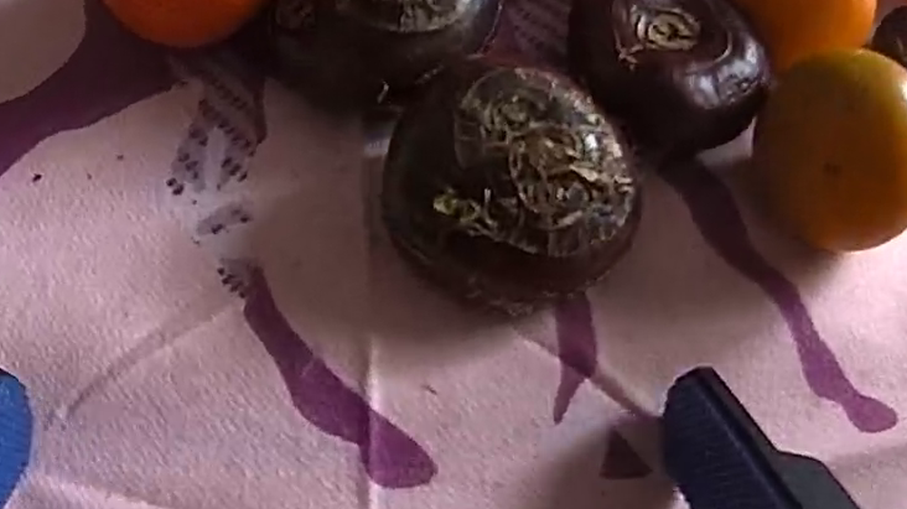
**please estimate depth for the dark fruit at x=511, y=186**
109 millimeters

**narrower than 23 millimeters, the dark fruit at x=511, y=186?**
nope

